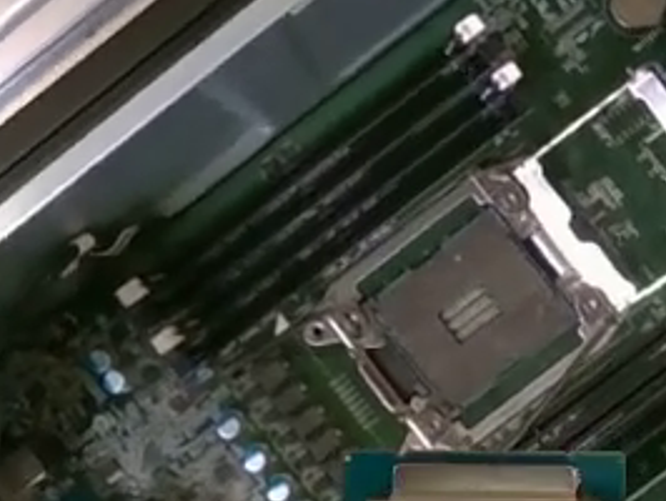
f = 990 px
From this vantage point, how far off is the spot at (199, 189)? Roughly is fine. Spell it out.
Thirty-six centimetres.
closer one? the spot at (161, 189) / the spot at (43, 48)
The spot at (161, 189).
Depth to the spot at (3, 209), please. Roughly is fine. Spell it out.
Twenty-one centimetres.
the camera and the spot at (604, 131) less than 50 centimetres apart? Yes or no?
Yes.
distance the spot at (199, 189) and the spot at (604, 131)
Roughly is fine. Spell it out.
Fifteen centimetres.
